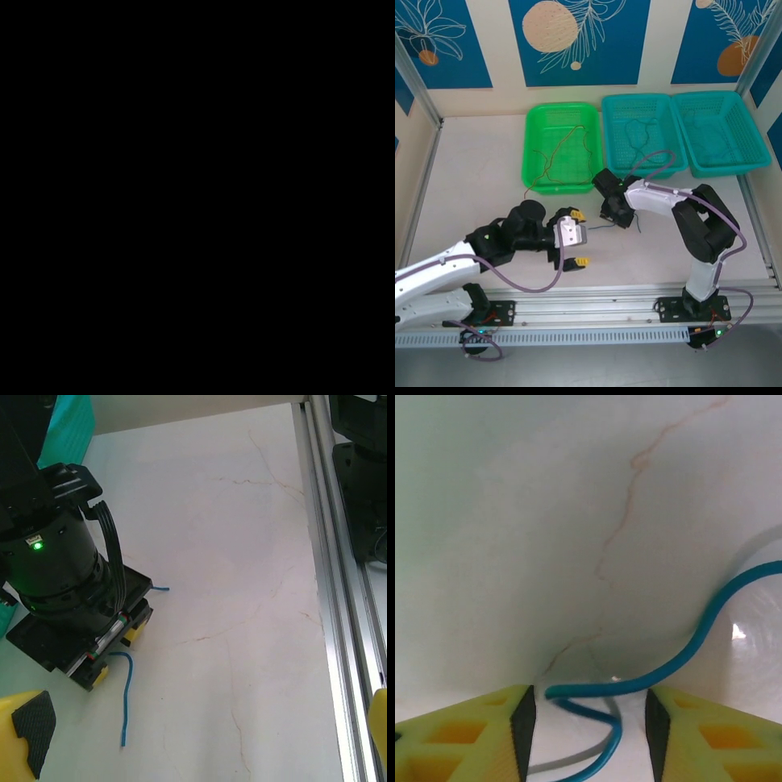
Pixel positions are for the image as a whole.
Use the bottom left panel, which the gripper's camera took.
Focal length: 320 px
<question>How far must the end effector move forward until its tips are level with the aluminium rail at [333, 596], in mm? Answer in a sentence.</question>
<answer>Along the gripper's pointing direction, the aluminium rail at [333, 596] lies ahead of the fingertips by 217 millimeters.</answer>
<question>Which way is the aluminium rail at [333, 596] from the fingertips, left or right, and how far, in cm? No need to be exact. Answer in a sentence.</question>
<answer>The left-right offset of the aluminium rail at [333, 596] with respect to the end effector is 13 centimeters right.</answer>
